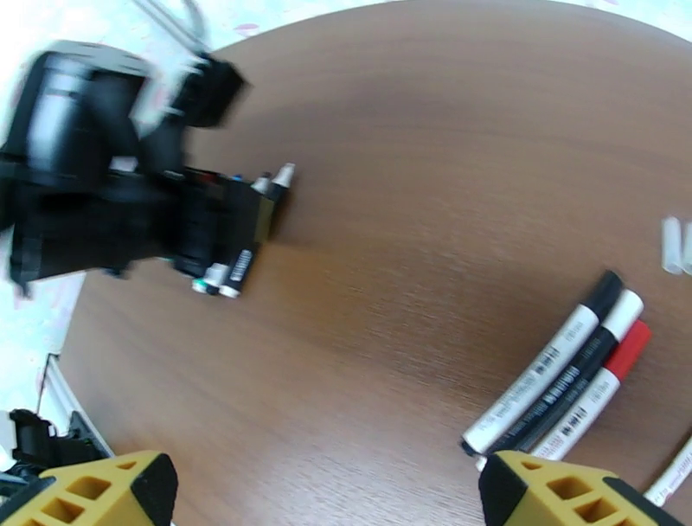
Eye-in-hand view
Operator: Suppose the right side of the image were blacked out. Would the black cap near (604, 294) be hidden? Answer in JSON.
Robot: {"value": "yes"}
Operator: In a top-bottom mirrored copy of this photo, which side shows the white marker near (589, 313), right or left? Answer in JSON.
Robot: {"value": "right"}
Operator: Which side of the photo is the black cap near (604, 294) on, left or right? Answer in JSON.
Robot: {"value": "right"}
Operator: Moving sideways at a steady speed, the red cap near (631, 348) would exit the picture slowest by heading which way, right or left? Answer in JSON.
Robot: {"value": "left"}
